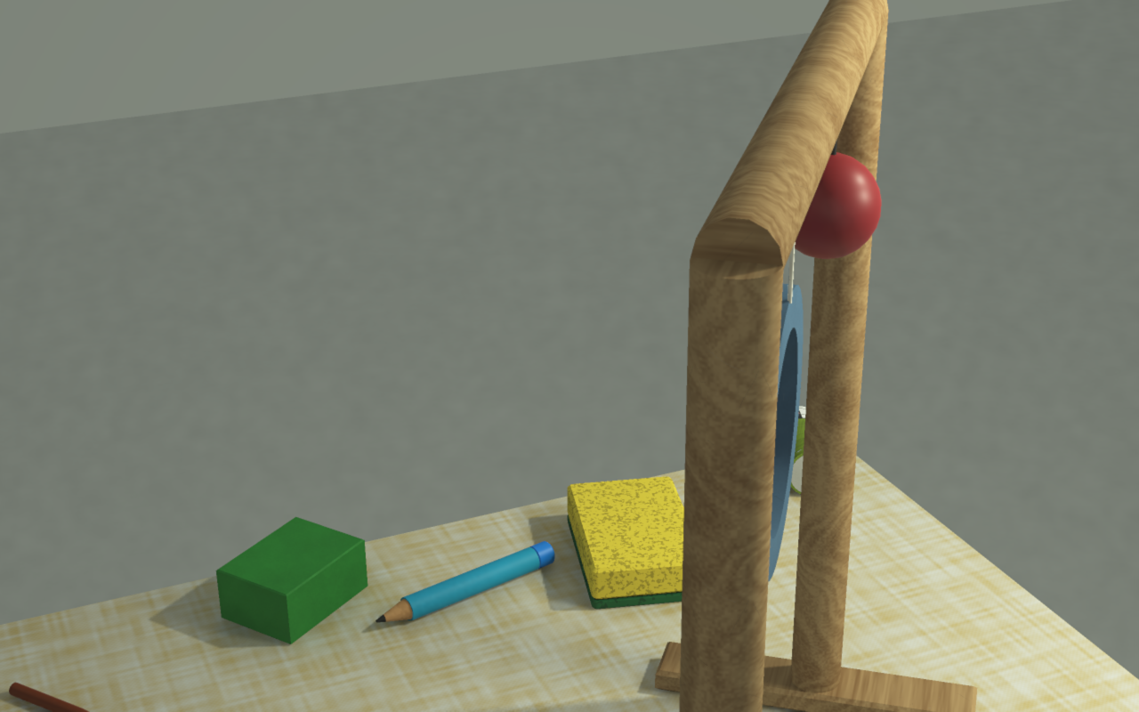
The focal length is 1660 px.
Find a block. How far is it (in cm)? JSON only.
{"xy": [292, 579], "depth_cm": 89.7}
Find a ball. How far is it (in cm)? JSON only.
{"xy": [840, 210], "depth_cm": 64.6}
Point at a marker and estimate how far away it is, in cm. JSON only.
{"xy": [470, 583], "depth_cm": 93.1}
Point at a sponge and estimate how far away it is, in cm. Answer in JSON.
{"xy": [628, 540], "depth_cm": 94.2}
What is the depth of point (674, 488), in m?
0.997
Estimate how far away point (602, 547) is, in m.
0.935
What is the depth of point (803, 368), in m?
3.402
